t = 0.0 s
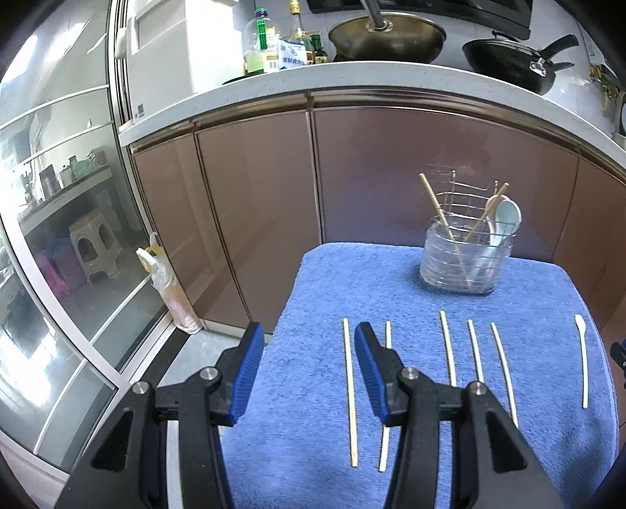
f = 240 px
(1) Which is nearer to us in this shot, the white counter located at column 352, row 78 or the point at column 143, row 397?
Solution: point at column 143, row 397
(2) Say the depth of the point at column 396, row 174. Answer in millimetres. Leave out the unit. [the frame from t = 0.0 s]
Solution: 382
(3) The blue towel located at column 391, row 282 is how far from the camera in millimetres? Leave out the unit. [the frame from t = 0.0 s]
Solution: 374
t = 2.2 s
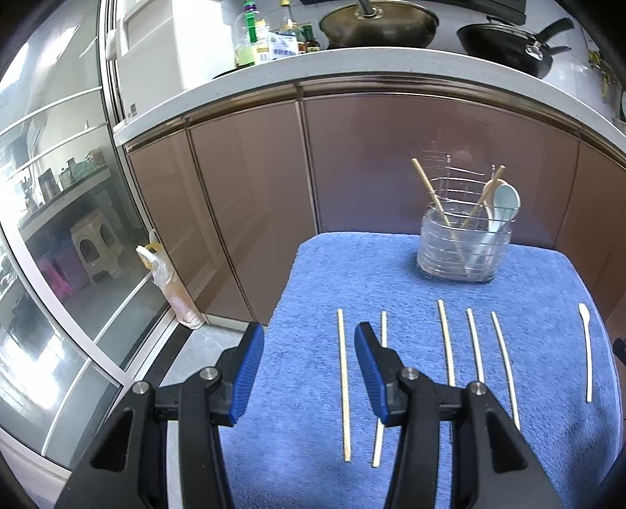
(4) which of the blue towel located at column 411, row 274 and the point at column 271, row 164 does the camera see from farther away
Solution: point at column 271, row 164
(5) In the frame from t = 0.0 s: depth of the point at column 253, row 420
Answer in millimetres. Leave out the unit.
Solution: 217
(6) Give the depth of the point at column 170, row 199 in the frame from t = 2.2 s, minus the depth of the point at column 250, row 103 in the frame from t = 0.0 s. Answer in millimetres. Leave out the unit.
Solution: 187
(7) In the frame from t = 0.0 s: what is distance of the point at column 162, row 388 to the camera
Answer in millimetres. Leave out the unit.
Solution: 68
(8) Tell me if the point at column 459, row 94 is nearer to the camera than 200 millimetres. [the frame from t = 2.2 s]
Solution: no
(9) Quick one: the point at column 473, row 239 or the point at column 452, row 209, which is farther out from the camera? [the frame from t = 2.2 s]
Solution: point at column 452, row 209
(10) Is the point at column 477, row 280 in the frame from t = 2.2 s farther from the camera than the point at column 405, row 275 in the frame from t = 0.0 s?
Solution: no
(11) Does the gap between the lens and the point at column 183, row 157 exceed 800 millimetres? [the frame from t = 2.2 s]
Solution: no
